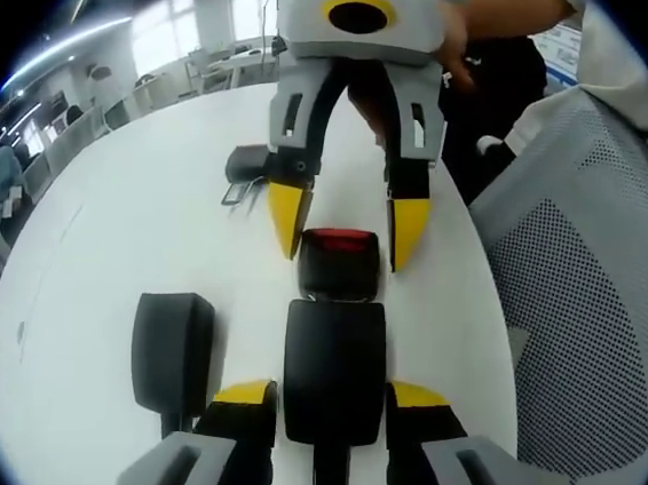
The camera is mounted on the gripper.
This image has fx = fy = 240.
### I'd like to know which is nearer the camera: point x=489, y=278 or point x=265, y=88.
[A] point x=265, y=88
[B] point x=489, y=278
[B] point x=489, y=278

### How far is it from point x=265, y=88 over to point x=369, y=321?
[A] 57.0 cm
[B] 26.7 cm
[A] 57.0 cm

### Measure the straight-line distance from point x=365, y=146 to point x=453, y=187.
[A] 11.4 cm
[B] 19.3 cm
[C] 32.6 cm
[A] 11.4 cm

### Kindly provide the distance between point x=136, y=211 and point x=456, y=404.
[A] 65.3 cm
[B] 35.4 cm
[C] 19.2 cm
[B] 35.4 cm

